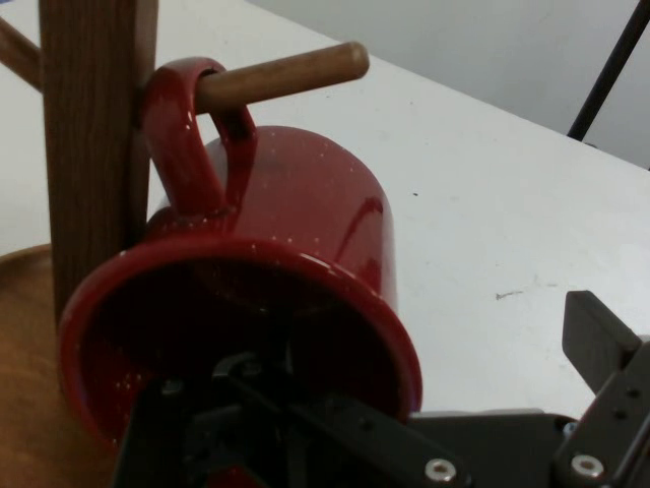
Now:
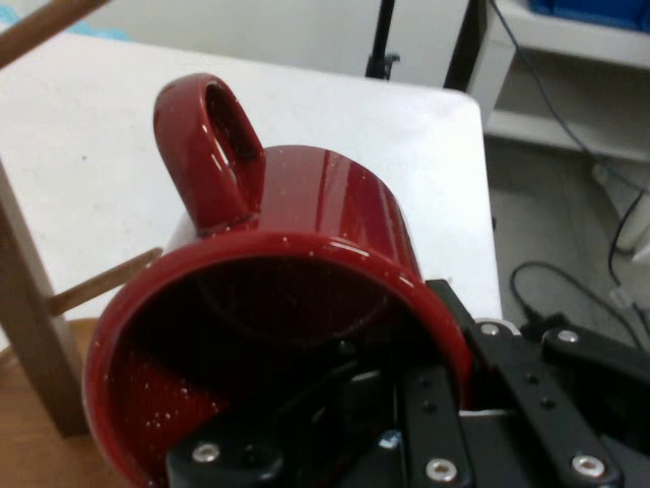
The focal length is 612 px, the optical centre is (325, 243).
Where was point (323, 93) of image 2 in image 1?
[517, 136]
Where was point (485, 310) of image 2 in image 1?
out of view
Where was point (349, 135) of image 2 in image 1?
[545, 184]
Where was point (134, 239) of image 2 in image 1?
hidden
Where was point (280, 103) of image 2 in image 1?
[465, 129]
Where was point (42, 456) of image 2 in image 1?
[22, 404]
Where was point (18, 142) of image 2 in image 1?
hidden
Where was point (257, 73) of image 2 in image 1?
[443, 97]
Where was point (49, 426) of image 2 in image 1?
[53, 366]
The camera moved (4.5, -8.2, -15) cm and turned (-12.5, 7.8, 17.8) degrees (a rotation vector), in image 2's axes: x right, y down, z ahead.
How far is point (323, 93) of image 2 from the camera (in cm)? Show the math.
Same point in image 1: (517, 136)
Lens distortion: small
Corrected for the turn = (517, 136) rotated by (12.5, -7.8, -17.8) degrees = (376, -47)
Disparity in y = -47 − 93 = -140 px
Pixels from centre = -47 − 243 = -290 px
Depth = (focal length × move down − pixels from centre × move ahead) / disparity = (612 × (-8.2) − (-290) × (-15)) / (-140) = (-5018.4 − 4350) / (-140) = -9368.4 / (-140) = 66.9 cm
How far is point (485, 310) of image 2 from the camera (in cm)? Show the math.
Same point in image 1: out of view, so can't triangulate
Depth by eye ≈ 50.2 cm
